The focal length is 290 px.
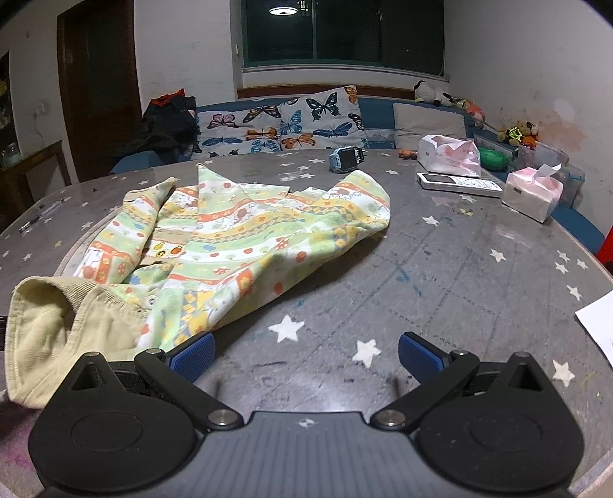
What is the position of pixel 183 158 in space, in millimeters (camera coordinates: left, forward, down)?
(827, 1686, -715)

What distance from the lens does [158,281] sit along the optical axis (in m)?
0.23

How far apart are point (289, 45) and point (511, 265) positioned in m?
2.86

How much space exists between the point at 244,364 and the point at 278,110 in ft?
6.28

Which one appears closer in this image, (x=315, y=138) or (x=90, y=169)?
(x=315, y=138)

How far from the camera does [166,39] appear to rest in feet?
4.73

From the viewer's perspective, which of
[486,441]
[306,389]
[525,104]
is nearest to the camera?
[486,441]

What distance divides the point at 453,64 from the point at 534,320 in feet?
10.26

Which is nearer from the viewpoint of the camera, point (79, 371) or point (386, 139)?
point (79, 371)

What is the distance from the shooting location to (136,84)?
5.310 ft

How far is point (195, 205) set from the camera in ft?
1.26

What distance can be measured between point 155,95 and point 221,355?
234.6cm

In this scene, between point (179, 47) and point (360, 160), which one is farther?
point (179, 47)

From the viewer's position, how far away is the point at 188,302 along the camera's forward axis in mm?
189

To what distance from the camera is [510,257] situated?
0.27 metres

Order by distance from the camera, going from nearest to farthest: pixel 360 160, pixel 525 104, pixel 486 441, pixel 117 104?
pixel 486 441, pixel 360 160, pixel 525 104, pixel 117 104

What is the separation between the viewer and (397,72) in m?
2.17

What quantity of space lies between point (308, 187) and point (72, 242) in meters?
0.37

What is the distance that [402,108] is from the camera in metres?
1.79

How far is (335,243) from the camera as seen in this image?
0.760 ft

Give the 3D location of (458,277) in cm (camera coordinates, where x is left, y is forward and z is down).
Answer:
(-14.3, 24.2, 1.2)

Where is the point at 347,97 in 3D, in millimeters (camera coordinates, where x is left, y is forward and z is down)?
(-281, 1713, -1157)

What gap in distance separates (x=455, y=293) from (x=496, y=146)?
202.7 cm
